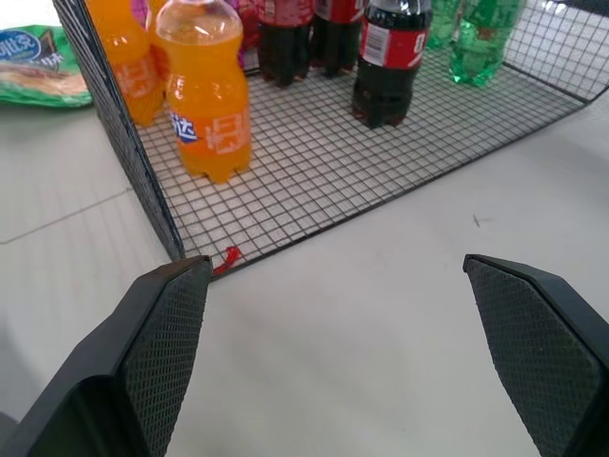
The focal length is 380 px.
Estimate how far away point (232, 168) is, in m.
0.32
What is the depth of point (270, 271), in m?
0.26
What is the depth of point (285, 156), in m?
0.35
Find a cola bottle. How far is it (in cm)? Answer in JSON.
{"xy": [396, 24], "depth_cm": 31.4}
